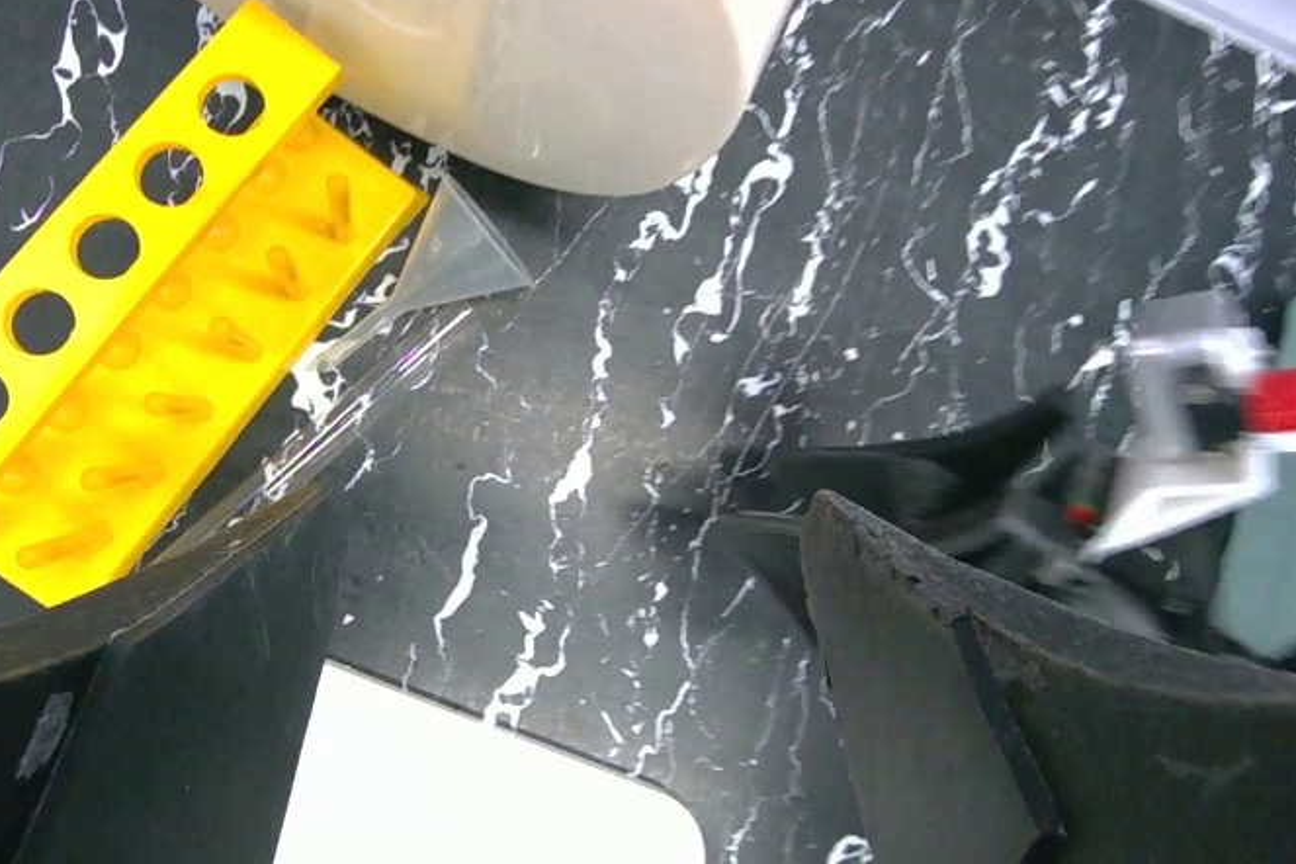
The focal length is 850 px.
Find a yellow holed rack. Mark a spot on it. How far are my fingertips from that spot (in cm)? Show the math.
Where the fingertips would meet: at (569, 504), depth ~ 14.9 cm
Yellow holed rack: at (65, 483), depth ~ 33.7 cm
Forward = object depth - fingertip depth = 33.7 - 14.9 = 18.8 cm
Right of the fingertips ~ -20.6 cm
Down from the fingertips ~ 1.5 cm
Straight-line distance = sqrt(forward**2 + right**2 + down**2) = sqrt(18.8**2 + (-20.6)**2 + 1.5**2) = 27.9 cm
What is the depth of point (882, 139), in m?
0.438
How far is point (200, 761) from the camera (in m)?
0.094
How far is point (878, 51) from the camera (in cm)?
44.0
